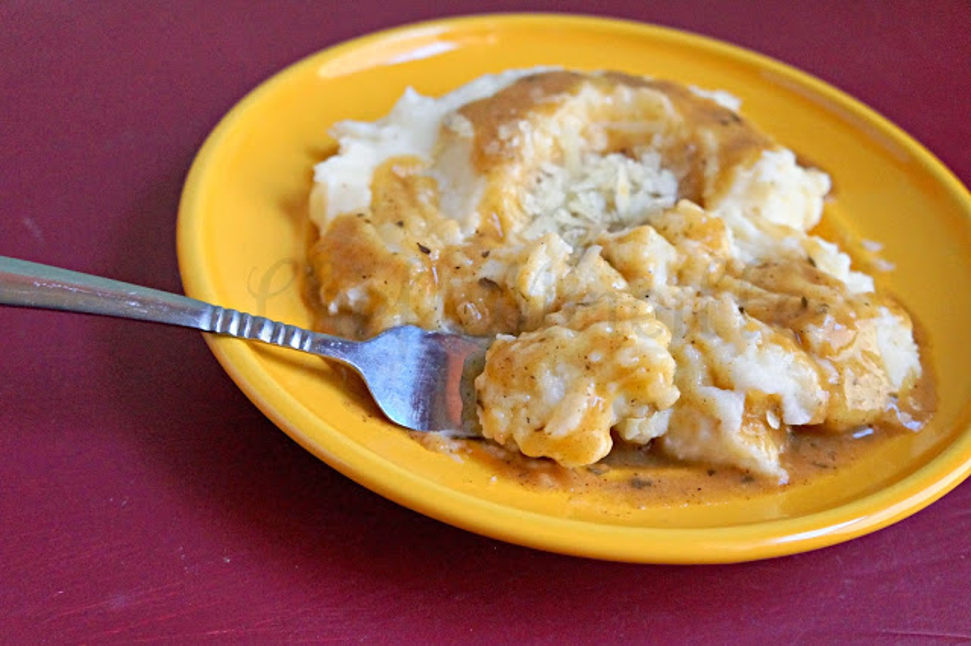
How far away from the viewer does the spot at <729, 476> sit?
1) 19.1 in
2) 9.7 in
2)

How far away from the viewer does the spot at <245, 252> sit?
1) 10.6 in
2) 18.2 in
1)

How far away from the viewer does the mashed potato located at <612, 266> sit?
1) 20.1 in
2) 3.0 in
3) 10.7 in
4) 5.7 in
3)

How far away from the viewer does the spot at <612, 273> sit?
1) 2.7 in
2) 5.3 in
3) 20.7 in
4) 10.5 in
4)

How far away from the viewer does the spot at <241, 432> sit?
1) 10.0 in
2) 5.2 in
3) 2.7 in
1)

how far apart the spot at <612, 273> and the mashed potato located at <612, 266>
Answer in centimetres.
0.6 cm

